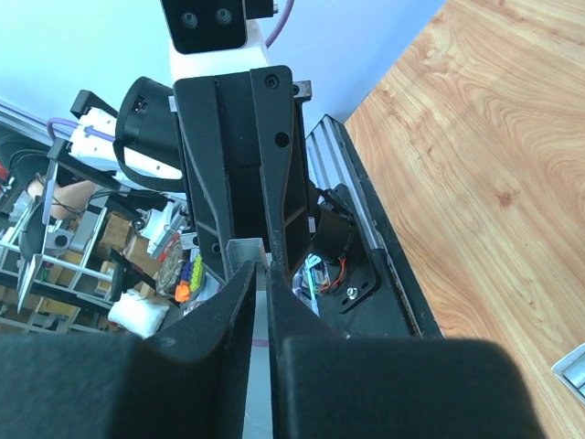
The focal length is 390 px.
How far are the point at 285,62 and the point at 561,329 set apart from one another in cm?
56.8

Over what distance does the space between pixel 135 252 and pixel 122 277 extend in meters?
0.93

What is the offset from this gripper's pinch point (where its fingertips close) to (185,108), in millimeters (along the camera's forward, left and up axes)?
(45, 42, 74)

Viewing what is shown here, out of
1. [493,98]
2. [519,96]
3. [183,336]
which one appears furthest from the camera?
[493,98]

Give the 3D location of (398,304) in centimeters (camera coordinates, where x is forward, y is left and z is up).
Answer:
(42.3, -11.2, -9.0)

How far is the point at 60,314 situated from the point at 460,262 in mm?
4586

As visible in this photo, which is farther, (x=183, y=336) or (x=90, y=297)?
(x=90, y=297)

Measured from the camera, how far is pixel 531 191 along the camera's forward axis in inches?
13.80

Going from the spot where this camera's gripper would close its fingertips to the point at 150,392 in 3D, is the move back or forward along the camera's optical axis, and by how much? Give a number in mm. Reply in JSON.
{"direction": "back", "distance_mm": 105}

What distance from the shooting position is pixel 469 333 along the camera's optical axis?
0.34 meters

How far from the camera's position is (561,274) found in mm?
303

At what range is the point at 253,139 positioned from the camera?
20.9 cm

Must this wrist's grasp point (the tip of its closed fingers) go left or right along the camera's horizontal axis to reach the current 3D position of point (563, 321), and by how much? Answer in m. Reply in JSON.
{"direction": "right", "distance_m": 0.208}

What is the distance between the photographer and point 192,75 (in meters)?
0.22

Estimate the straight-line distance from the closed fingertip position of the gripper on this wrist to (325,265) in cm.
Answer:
40.7

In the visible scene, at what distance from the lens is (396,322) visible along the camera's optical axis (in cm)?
41.5

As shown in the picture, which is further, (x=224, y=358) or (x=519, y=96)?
(x=519, y=96)

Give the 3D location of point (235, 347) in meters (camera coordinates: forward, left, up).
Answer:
(0.094, 0.014, -0.031)

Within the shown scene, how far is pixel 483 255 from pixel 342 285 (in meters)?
0.18

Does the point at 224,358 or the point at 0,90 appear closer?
the point at 224,358

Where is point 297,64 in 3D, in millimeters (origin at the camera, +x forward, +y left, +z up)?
(686, -8, 271)

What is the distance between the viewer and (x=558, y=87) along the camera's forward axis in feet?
1.21

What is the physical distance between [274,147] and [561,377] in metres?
0.25

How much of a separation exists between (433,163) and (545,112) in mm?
123

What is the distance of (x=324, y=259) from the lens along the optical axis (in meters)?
0.52

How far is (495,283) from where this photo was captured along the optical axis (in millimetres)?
344

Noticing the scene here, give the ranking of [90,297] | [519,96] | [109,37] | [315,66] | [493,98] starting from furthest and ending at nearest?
[90,297]
[315,66]
[109,37]
[493,98]
[519,96]
